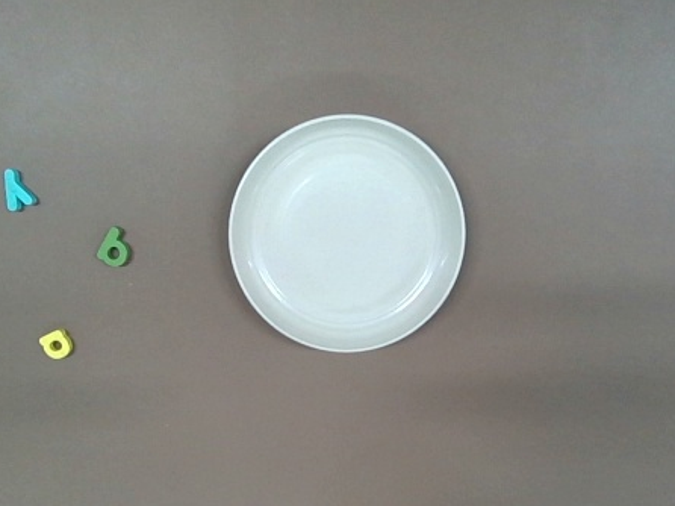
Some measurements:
Determine the physical width of the plate. (in mm) Roughly is fine. Number only.
Answer: 197
Range to the plate in mm? Roughly is fine. Number only.
Answer: 510
